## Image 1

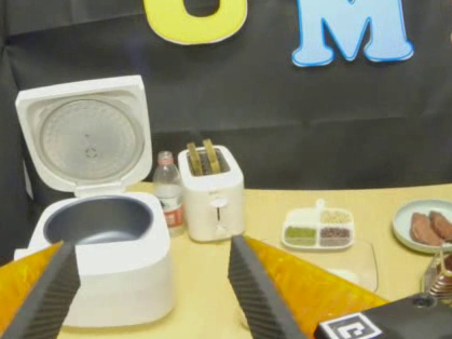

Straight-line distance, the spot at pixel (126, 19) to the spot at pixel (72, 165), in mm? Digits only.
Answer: 611
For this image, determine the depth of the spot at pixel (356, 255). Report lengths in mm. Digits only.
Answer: 730
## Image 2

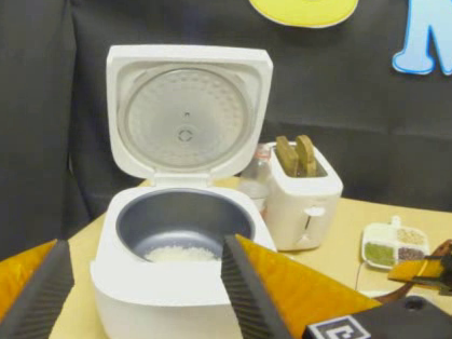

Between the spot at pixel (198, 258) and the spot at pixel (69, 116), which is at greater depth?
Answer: spot at pixel (69, 116)
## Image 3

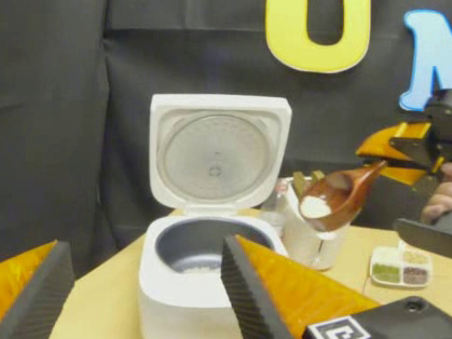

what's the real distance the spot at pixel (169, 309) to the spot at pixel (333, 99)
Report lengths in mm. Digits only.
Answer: 830
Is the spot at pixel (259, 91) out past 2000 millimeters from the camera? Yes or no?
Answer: no
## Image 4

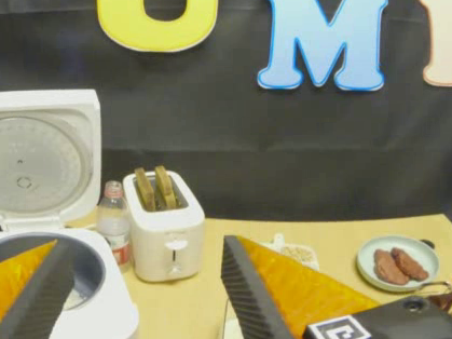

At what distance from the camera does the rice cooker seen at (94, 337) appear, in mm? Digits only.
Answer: 347
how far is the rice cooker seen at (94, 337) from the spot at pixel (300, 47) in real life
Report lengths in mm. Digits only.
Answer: 854
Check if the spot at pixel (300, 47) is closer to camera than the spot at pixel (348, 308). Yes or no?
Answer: no
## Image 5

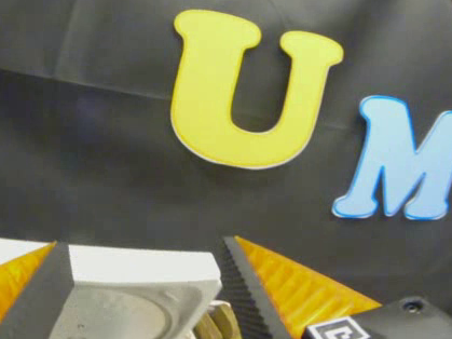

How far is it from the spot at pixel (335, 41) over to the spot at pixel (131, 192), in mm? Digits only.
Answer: 615
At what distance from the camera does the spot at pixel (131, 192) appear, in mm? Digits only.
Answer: 745
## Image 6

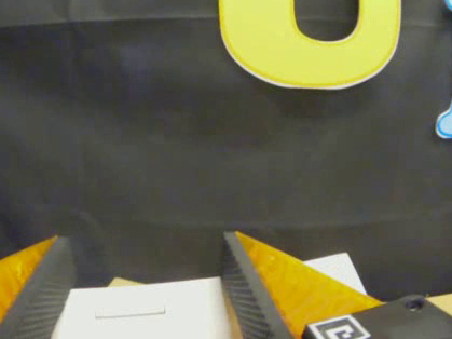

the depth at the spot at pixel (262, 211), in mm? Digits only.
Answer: 650
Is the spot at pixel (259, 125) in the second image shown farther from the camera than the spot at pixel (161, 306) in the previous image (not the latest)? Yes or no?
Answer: yes
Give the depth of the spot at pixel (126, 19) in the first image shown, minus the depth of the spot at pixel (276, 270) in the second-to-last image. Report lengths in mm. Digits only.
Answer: 837
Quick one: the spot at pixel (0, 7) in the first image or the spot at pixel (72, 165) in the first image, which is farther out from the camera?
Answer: spot at pixel (0, 7) in the first image
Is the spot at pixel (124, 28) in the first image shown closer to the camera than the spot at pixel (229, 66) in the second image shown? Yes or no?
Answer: no
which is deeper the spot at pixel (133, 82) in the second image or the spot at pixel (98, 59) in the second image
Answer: spot at pixel (98, 59) in the second image
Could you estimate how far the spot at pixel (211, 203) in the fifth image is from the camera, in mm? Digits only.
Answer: 768
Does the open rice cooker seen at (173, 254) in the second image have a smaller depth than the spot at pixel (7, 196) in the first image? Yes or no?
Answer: yes
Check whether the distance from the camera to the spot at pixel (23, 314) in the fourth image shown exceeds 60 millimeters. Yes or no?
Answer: yes
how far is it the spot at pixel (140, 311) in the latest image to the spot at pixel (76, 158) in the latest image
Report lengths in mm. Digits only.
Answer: 557
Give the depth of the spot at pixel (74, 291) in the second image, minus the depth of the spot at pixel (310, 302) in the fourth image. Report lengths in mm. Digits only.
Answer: 450
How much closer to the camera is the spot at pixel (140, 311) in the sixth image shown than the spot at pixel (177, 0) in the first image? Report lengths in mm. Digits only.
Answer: 791
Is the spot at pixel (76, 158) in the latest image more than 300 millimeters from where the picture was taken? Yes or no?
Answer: yes
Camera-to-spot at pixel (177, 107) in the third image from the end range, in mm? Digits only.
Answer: 905
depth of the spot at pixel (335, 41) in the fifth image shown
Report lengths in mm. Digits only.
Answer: 738
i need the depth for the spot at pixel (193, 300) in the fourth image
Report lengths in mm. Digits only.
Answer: 666
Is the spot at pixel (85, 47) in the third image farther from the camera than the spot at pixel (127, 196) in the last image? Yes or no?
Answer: yes
